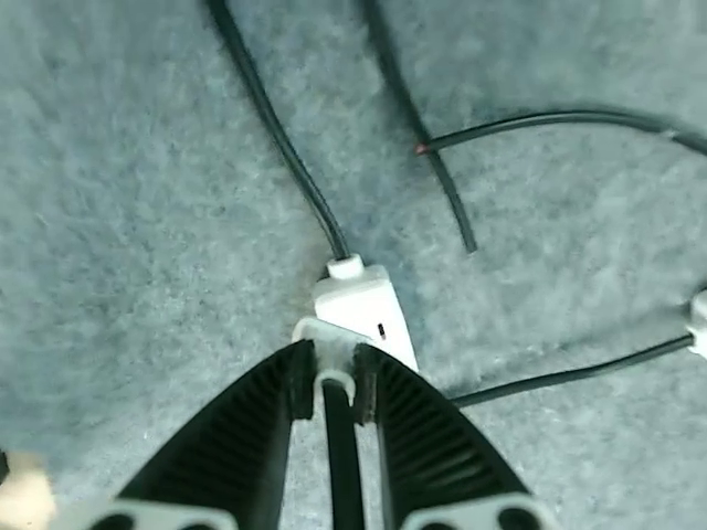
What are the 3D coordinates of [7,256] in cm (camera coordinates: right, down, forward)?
(-12.0, -0.3, 16.6)

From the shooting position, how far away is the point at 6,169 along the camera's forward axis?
15.7 centimetres

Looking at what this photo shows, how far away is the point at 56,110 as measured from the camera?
6.03 inches

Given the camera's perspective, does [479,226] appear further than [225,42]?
Yes

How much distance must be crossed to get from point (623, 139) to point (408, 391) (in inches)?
5.12

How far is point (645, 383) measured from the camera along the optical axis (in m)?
0.216

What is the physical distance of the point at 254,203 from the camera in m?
0.170

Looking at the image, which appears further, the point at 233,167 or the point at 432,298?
the point at 432,298

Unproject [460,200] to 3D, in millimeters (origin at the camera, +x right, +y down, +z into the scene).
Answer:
(32, -22, 169)

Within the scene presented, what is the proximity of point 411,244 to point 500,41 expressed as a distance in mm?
73

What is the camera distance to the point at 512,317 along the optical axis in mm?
197

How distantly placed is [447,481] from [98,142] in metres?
0.144

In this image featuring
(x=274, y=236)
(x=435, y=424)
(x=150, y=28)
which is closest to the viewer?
(x=435, y=424)

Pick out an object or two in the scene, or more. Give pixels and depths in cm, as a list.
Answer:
- white outlet socket (359, 304): 16.7 cm

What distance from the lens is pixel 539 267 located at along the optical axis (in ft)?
0.627

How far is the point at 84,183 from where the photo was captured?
16.1 cm

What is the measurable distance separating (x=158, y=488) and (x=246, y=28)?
0.428 ft

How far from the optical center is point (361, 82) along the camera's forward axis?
0.162 metres
